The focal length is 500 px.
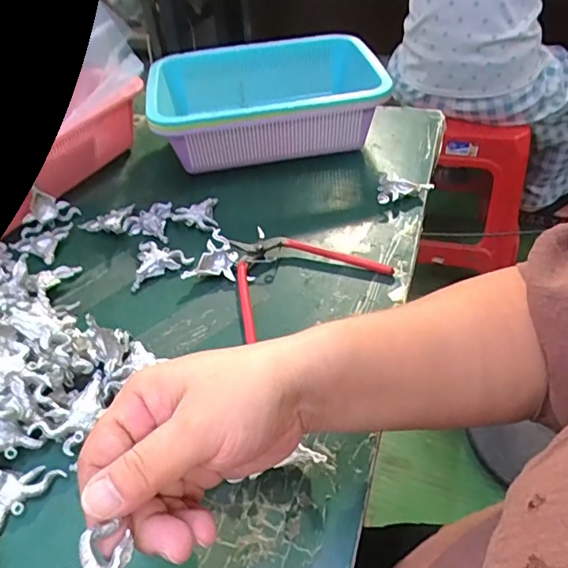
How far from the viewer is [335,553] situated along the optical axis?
0.279 meters

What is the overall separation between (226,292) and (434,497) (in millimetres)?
765

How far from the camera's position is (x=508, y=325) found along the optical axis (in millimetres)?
289

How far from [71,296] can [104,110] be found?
227 mm

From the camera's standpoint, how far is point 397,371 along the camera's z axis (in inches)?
10.42

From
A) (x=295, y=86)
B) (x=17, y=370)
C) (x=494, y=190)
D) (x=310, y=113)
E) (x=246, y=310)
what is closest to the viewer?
(x=17, y=370)

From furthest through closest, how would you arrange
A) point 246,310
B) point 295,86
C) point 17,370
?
point 295,86
point 246,310
point 17,370

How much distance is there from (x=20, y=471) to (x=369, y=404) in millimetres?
238

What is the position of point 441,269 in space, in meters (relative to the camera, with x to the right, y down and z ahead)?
(0.408, -0.038, 1.294)

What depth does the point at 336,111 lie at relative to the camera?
51.5 cm

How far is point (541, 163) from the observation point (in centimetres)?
142.6

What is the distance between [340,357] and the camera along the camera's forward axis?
247 millimetres

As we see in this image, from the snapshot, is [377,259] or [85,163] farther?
[85,163]

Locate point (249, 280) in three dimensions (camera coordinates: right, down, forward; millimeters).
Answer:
(-31, -3, 446)

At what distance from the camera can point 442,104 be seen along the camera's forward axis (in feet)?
3.641

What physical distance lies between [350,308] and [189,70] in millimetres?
397

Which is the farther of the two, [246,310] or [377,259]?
[377,259]

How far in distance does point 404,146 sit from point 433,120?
0.061m

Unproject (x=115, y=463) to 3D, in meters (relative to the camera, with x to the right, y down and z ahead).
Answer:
(-0.070, 0.074, 0.206)

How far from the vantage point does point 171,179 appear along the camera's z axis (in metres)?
0.574

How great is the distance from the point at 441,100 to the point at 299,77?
0.596 metres

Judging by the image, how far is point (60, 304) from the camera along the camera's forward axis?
434mm

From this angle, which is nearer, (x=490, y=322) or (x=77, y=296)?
(x=490, y=322)
